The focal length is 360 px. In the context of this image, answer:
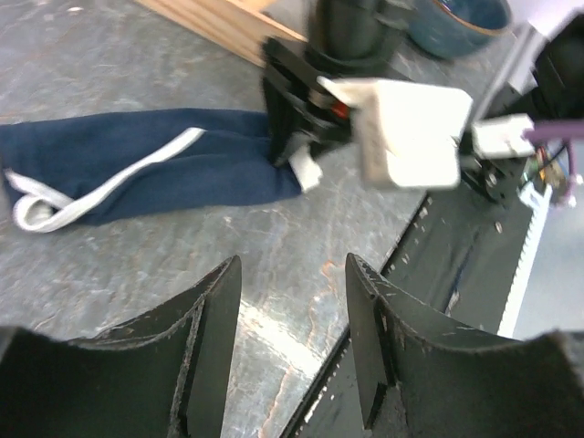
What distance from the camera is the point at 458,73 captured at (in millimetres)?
466

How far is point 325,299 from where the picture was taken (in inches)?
11.02

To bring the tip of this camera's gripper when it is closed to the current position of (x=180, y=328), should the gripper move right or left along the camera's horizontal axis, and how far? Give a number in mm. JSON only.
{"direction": "left", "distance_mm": 24}

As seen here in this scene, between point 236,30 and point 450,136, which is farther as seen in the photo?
point 236,30

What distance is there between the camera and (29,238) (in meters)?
0.229

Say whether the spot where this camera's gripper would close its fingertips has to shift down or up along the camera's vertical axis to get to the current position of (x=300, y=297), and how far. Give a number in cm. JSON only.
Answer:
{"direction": "down", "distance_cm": 4.1}

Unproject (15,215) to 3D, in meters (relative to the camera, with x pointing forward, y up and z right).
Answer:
(0.231, 0.003, -0.185)

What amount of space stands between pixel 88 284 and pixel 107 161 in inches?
3.43

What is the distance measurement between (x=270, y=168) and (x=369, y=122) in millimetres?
150

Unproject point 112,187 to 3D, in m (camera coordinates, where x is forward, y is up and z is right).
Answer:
(0.244, 0.023, -0.127)

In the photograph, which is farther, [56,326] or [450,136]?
[56,326]

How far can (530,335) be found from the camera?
32.6cm

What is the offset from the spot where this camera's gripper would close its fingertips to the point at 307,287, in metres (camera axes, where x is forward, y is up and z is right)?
(0.129, -0.034, 0.009)

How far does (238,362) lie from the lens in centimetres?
24.1

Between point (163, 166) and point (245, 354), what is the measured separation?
0.489 ft

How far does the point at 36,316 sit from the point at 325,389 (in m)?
0.191

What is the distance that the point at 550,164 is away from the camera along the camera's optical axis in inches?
17.44

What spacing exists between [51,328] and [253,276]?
0.130 metres

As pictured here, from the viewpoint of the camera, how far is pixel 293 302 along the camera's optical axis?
0.270 meters

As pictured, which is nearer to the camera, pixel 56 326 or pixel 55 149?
pixel 56 326

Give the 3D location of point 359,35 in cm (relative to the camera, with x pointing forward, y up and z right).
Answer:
(19.2, 10.0, 3.3)

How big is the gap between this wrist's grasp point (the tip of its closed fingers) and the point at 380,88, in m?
0.084

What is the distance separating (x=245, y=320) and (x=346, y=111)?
0.515ft

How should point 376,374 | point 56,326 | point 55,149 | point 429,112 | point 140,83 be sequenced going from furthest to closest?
point 140,83, point 55,149, point 56,326, point 429,112, point 376,374

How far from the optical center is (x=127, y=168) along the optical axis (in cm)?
25.7

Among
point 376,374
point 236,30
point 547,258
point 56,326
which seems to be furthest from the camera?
point 547,258

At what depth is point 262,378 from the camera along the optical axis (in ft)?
0.794
